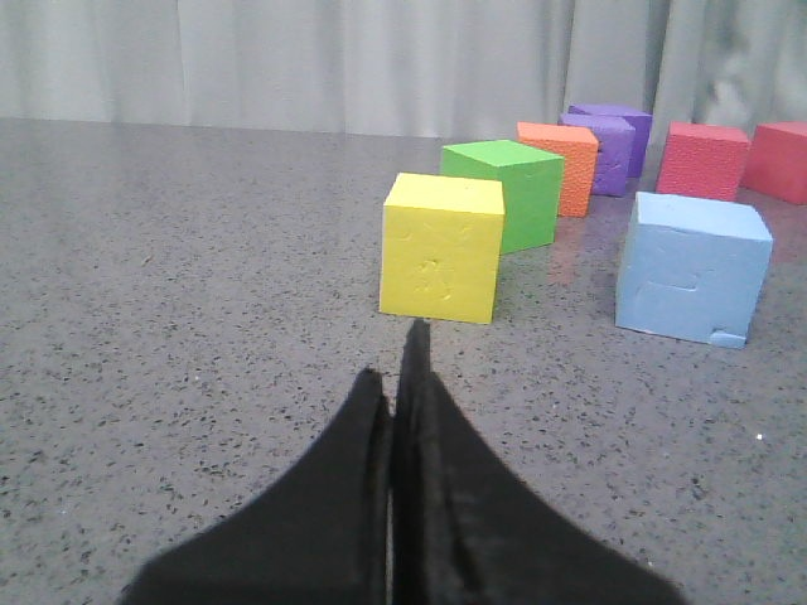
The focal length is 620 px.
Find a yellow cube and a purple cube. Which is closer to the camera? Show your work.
Yellow cube: pixel (444, 221), depth ≈ 30.6 cm
Purple cube: pixel (614, 135), depth ≈ 53.0 cm
Depths: 30.6 < 53.0
Closer: yellow cube
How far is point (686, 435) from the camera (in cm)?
25.0
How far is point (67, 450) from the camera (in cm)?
22.5
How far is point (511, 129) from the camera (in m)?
0.752
